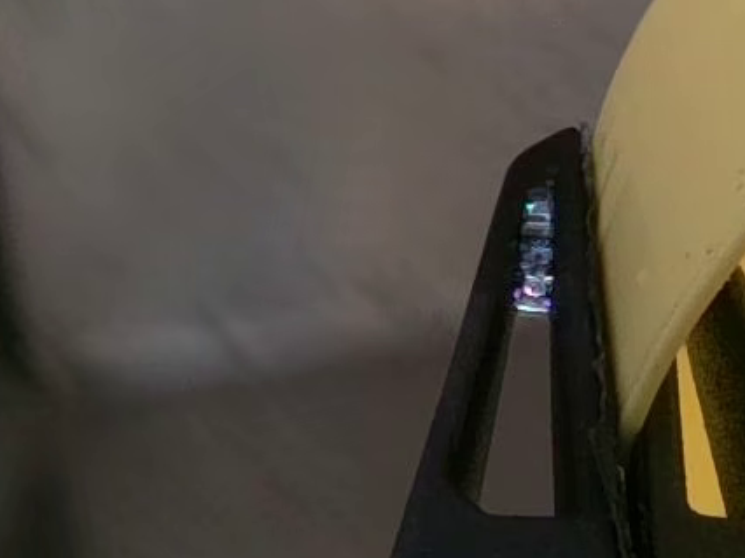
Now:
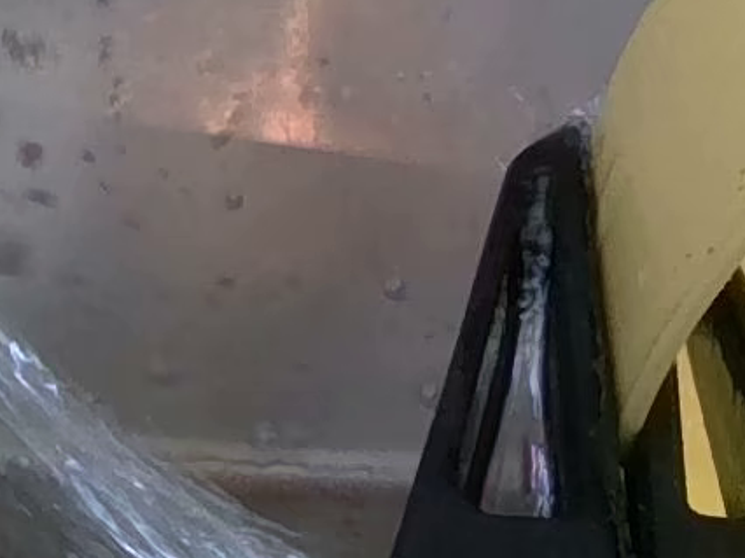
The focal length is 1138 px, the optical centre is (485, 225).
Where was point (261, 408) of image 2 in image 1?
hidden
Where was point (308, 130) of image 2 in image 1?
out of view
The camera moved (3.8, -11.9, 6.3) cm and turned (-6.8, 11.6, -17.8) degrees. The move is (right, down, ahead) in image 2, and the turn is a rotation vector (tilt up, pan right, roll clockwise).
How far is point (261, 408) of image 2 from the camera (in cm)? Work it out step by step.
Same point in image 1: hidden, so can't triangulate
Depth by eye ≈ 39.9 cm
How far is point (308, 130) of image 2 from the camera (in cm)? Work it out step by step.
Same point in image 1: out of view, so can't triangulate
Depth by eye ≈ 37.7 cm
